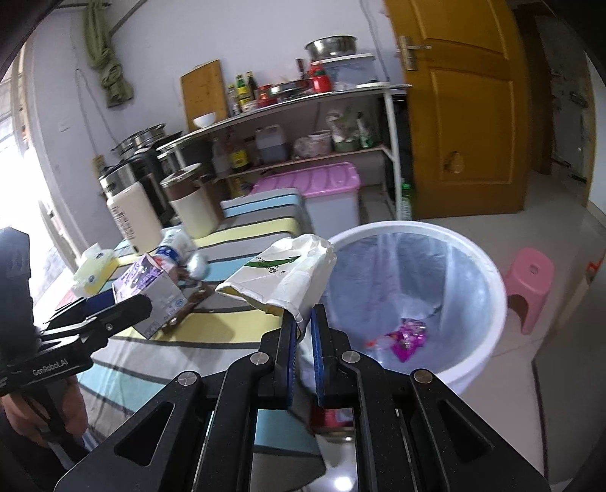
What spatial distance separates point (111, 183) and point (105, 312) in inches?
17.10

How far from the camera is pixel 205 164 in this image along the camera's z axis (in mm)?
1229

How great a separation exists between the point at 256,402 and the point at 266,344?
0.03m

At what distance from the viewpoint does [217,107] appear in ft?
3.73

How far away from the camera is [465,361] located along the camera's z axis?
139 mm

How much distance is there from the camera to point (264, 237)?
14.98 inches

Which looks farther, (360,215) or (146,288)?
(360,215)

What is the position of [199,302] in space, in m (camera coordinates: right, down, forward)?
(-0.135, 0.065, 0.284)

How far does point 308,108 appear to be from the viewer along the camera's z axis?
1.18 meters

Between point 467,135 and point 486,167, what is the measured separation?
22.1 cm

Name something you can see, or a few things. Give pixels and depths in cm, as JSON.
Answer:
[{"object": "white paper bag", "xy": [284, 276], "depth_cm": 13.5}]

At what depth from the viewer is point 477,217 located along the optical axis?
42.22 inches

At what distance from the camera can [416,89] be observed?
2.514ft

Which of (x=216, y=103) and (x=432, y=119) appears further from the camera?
(x=216, y=103)

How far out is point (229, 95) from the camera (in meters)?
1.12

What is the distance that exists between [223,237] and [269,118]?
108.8 centimetres

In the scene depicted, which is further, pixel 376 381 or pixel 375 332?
pixel 375 332

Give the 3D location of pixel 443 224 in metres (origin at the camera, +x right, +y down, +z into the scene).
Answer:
(0.779, -0.165, 1.099)
